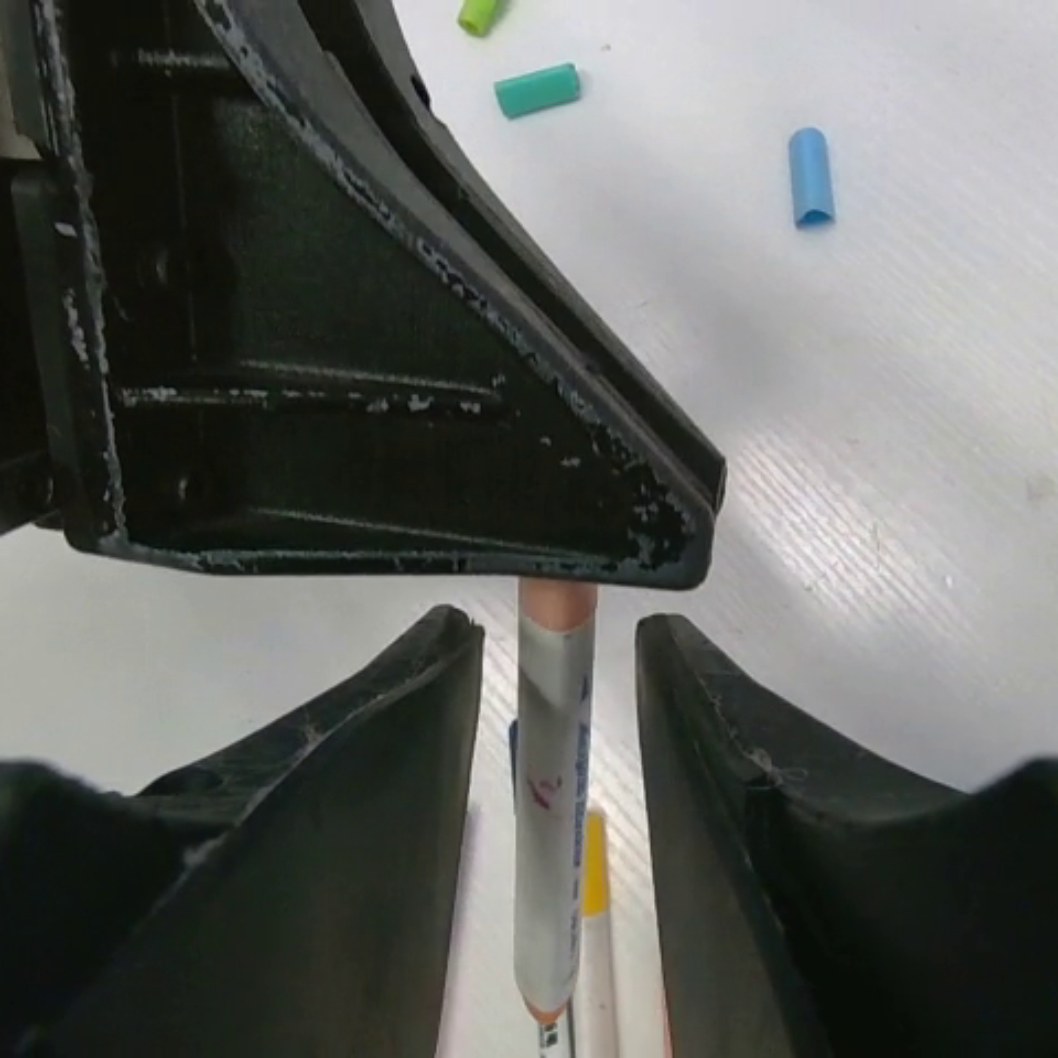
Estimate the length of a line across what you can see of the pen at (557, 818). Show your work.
Actual size ≈ 1.2 cm
Opposite edges: (517, 817), (586, 819)
Apparent size = sqrt((586 - 517)^2 + (819 - 817)^2) = 69 px
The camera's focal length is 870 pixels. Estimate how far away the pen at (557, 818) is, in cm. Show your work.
Distance from the camera = focal length * actual size / apparent size = 870 * 1.2 / 69 = 15.1 cm
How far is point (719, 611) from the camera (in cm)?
28.1
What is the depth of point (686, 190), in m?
0.30
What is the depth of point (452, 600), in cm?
31.2
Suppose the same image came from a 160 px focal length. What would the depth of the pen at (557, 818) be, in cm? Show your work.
Distance from the camera = focal length * actual size / apparent size = 160 * 1.2 / 69 = 2.8 cm
